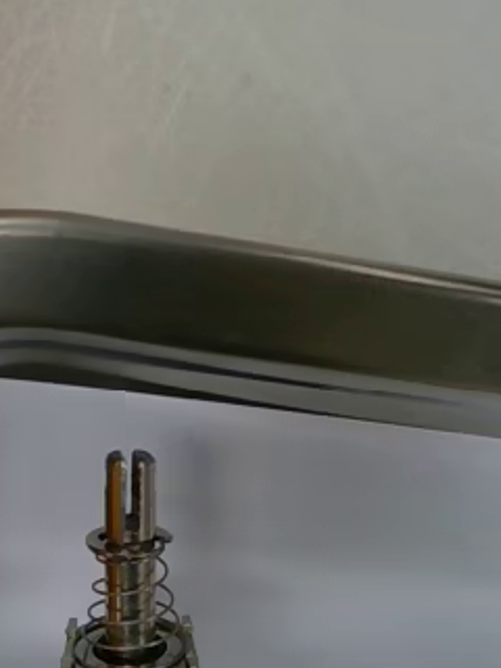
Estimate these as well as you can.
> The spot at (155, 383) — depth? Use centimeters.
The camera is 11.3 centimeters from the spot at (155, 383).
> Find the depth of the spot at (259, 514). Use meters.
Close to 0.121 meters.
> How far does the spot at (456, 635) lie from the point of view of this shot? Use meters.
Maybe 0.133 meters.
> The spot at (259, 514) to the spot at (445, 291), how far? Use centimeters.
I get 4.8 centimeters.
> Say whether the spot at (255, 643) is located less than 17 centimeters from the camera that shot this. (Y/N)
Y
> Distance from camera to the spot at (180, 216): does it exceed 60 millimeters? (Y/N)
Y
